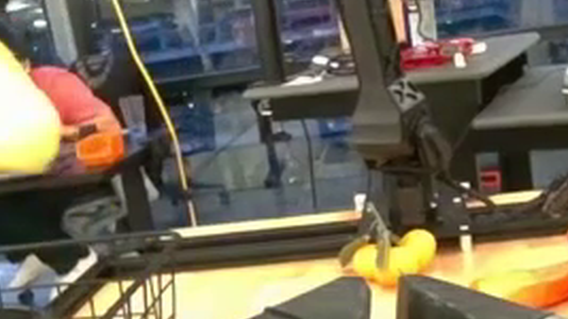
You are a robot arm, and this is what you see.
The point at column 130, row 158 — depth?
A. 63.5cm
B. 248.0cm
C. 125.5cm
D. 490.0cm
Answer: B.
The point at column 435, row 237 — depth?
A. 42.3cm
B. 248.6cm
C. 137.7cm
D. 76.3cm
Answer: D.
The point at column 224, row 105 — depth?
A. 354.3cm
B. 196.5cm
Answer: A.
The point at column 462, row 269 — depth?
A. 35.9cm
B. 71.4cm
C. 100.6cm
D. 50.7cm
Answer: B.
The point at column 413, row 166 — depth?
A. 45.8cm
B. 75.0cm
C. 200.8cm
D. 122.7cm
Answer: B.
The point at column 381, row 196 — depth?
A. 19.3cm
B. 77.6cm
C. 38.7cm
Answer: B.
